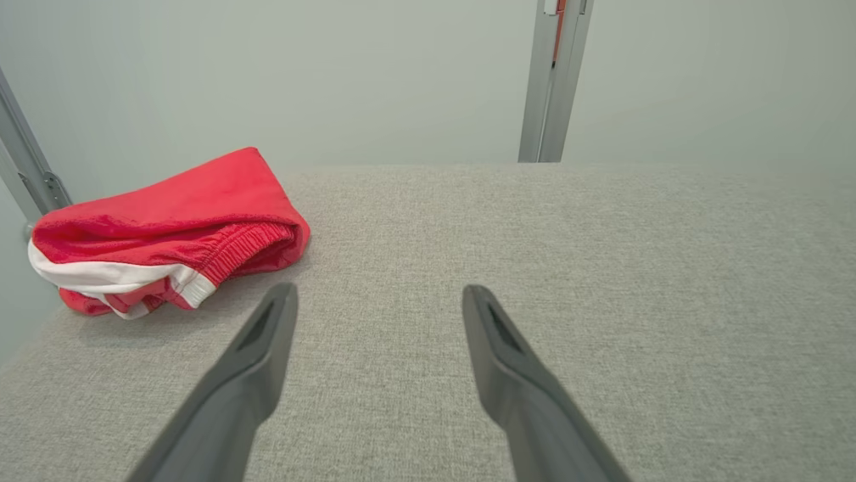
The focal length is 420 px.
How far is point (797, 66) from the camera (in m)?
0.56
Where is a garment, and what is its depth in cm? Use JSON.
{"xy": [139, 249], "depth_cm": 22.6}
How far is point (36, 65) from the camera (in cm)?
75.4
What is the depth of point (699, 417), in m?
0.18
